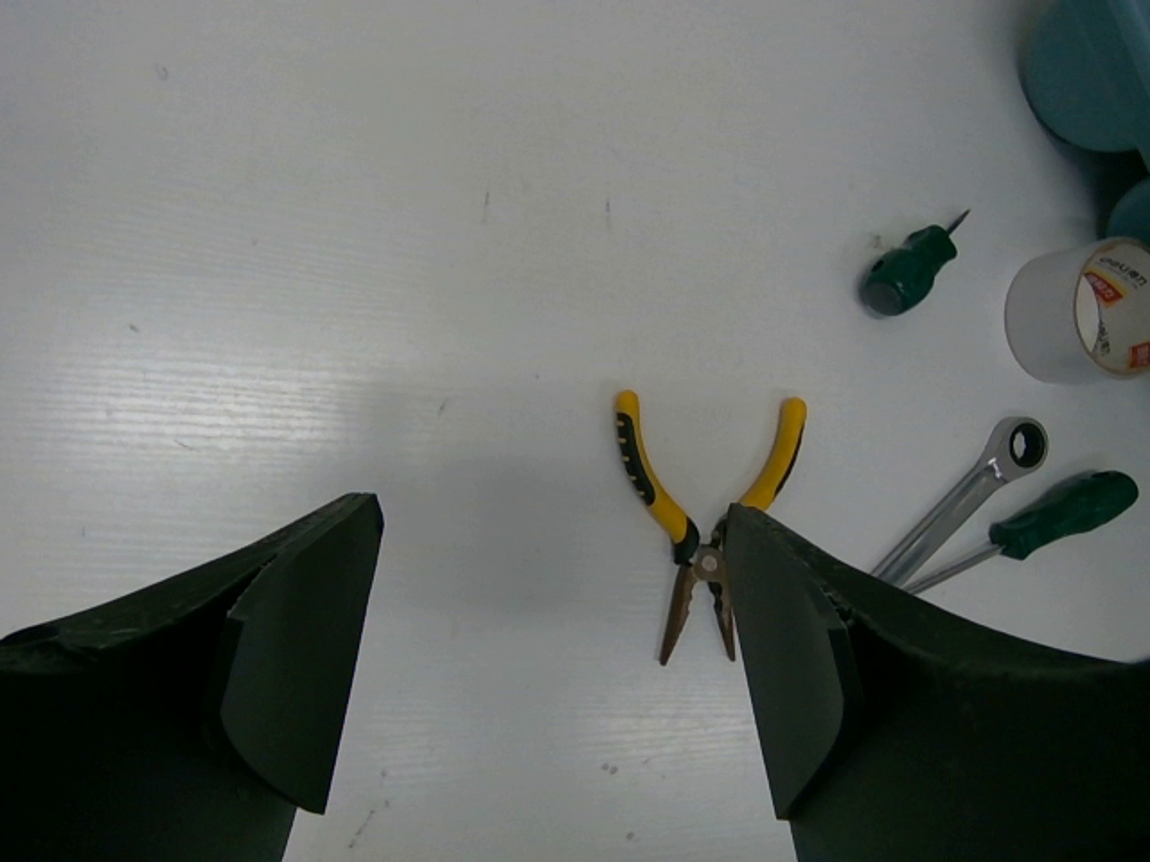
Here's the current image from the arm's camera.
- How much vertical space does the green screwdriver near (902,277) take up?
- ~3.1 cm
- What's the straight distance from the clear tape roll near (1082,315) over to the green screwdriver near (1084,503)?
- ~12.7 cm
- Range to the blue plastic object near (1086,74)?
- ~40.3 cm
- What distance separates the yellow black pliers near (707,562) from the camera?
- ~38.0 cm
